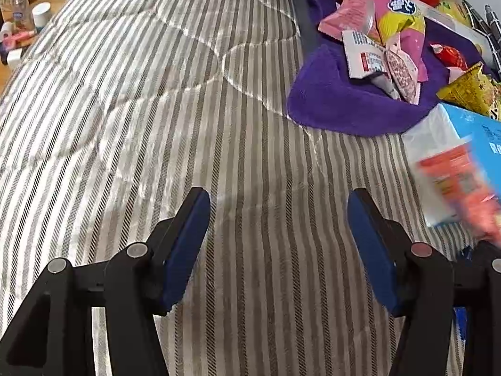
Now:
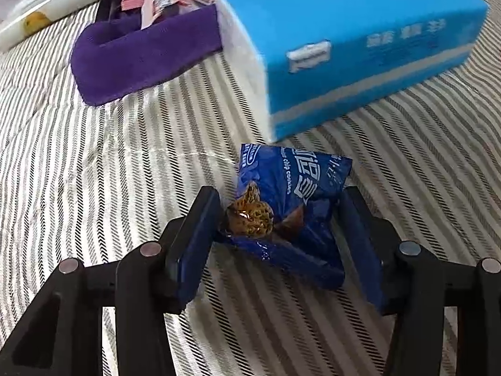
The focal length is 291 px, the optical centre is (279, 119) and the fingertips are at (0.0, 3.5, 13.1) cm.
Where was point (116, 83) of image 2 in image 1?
[331, 120]
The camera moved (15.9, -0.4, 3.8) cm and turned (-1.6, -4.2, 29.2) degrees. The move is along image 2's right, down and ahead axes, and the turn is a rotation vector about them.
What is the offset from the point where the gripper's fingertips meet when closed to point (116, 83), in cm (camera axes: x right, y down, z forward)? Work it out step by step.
In image 1: (331, 120)
Lens distortion: too large to triangulate
Estimated depth ≈ 17.2 cm
Right of the camera ≈ -10.9 cm
Down from the camera ≈ -2.4 cm
Offset = (right, down, depth) − fingertips = (-10.9, -2.4, 17.2) − (0.0, 3.5, 13.1) = (-10.9, -5.9, 4.1) cm
Between the fingers? no
